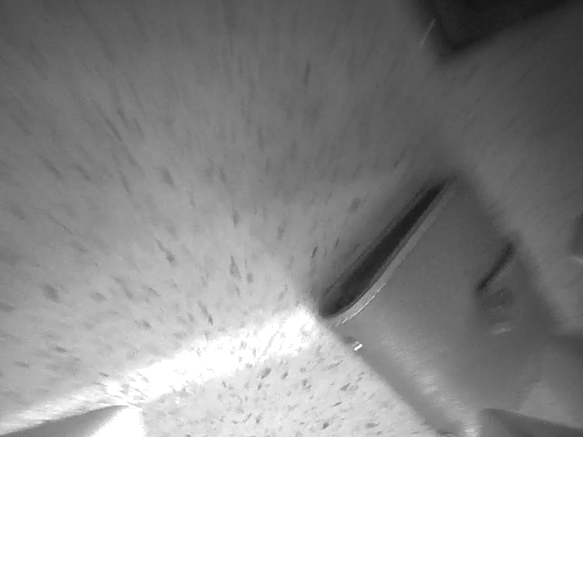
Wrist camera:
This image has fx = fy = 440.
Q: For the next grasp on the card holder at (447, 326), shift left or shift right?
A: Right for the card holder at (447, 326).
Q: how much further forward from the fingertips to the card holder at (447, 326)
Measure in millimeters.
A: 78 millimeters in the pointing direction.
